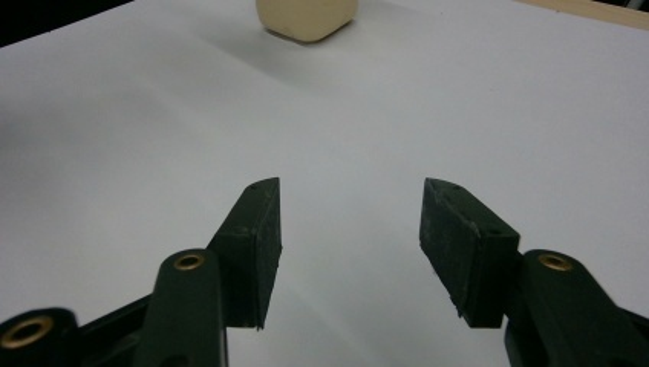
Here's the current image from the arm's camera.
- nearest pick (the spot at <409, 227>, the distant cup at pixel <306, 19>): spot at <409, 227>
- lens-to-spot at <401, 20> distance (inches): 13
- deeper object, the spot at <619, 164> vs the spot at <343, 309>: spot at <619, 164>
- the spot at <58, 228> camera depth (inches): 8
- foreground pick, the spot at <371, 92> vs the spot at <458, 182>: spot at <458, 182>
